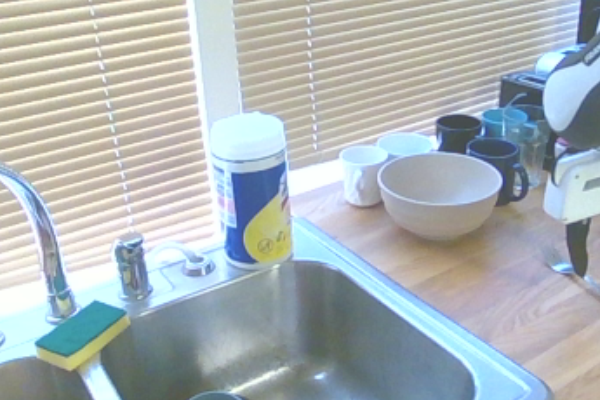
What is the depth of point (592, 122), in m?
0.672
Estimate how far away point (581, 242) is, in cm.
85.9
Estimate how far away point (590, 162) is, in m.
0.808
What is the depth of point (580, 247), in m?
0.863
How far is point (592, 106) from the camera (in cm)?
65.9
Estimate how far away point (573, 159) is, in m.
0.812
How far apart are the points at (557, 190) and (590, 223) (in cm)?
7.9
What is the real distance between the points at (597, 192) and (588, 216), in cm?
3.7
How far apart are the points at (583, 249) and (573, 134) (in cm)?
23.5
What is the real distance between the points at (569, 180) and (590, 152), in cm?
4.8
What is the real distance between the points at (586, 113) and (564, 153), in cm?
14.5
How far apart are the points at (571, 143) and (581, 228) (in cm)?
18.9
